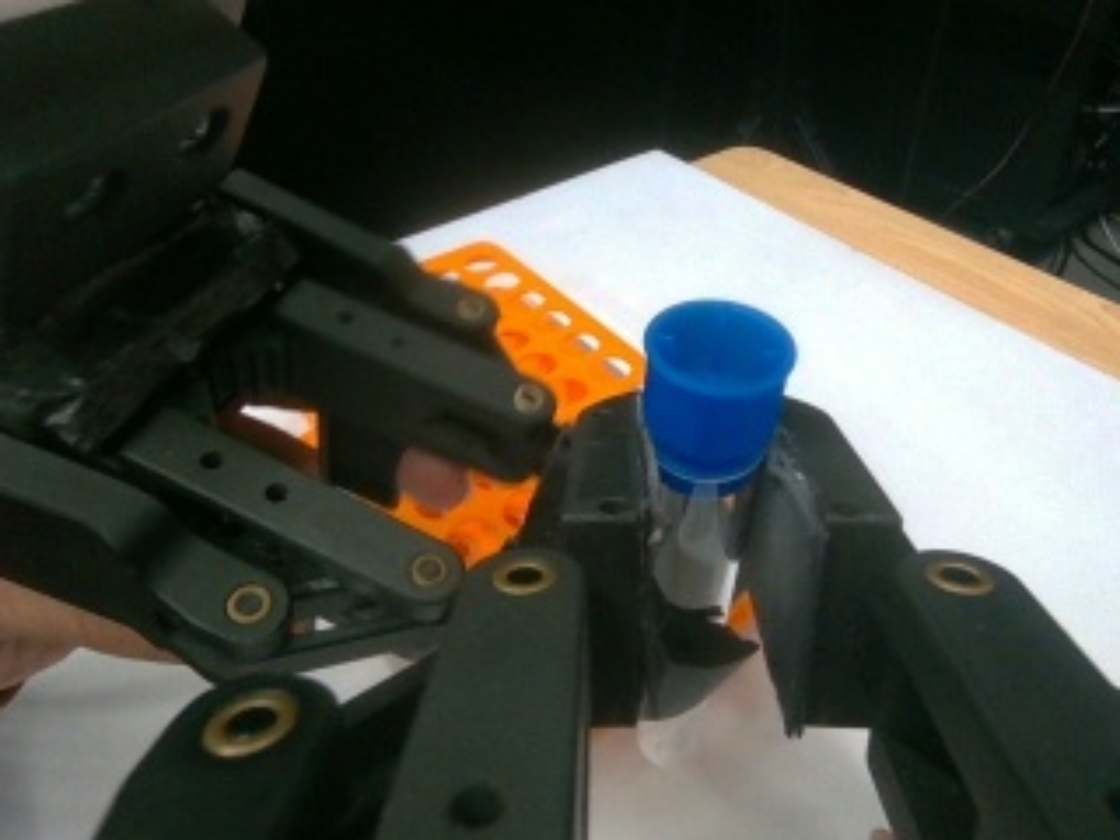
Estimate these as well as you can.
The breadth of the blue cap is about 0.5 in.
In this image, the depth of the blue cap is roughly 2.9 in.
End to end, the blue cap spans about 0.7 in.
